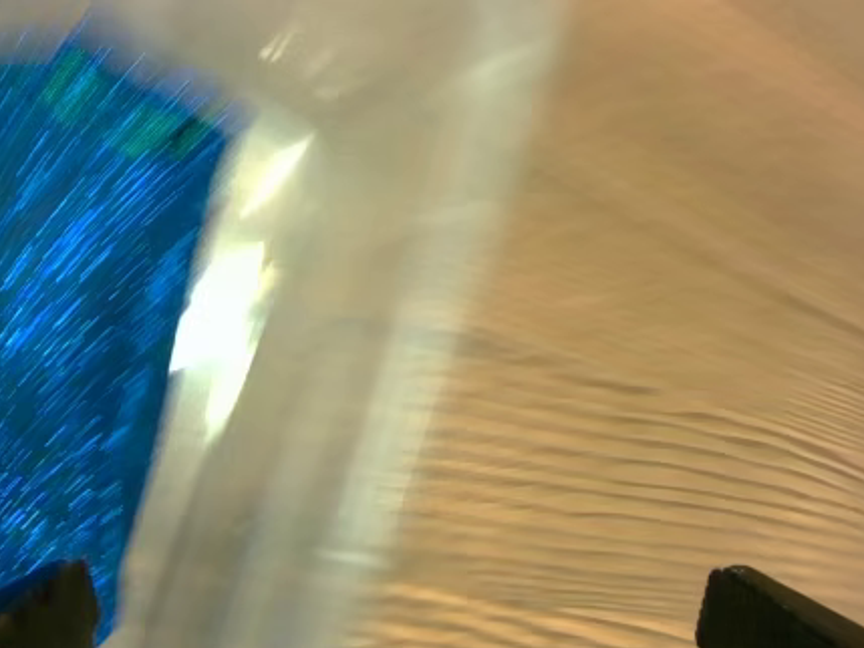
Follow the gripper's pointing line: does it get within 30 millimetres of the container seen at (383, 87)? Return a boolean.
False
